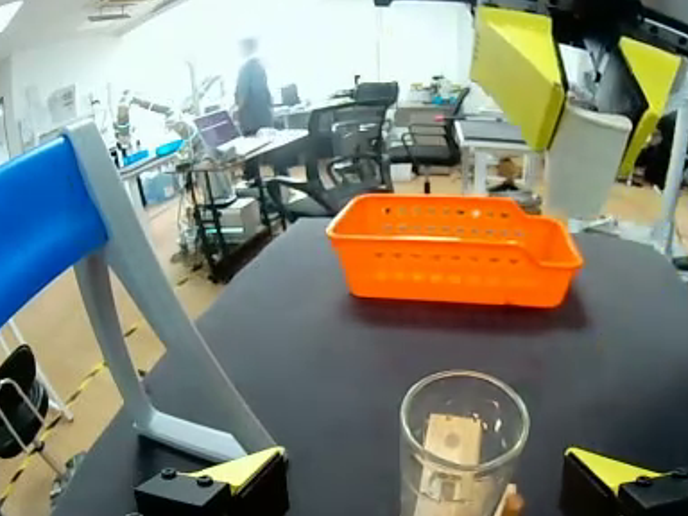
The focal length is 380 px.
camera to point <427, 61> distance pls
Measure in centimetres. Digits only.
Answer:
448.3
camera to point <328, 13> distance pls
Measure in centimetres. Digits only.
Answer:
458.6
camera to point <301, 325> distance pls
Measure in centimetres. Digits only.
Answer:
44.0
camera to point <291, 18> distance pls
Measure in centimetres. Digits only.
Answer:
476.8
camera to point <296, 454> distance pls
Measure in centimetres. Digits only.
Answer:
28.2
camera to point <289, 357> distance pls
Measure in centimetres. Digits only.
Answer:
39.2
